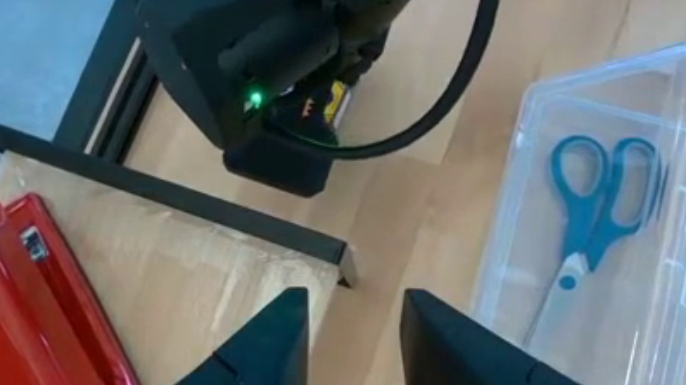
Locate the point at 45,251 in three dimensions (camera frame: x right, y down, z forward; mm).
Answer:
(-148, 29, 267)

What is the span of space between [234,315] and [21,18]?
1729 mm

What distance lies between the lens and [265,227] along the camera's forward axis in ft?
0.802

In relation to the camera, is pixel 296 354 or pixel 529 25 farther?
pixel 529 25

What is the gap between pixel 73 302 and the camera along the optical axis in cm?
25.6

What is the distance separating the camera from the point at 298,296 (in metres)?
0.099

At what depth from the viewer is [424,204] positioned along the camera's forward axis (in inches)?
16.77

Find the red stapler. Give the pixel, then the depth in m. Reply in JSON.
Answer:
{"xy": [33, 308], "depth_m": 0.224}

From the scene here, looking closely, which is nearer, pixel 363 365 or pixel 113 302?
pixel 113 302

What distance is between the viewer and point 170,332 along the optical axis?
0.869 ft

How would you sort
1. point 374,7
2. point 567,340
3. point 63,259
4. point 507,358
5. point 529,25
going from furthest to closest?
1. point 529,25
2. point 567,340
3. point 63,259
4. point 374,7
5. point 507,358

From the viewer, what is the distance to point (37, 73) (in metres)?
1.562

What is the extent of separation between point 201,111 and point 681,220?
0.355m

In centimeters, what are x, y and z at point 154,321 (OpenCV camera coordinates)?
(-9.3, 6.4, 26.6)

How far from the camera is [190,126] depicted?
452 mm

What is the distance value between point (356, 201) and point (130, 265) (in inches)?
7.74

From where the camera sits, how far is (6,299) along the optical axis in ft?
0.711

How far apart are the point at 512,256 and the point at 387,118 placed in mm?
140
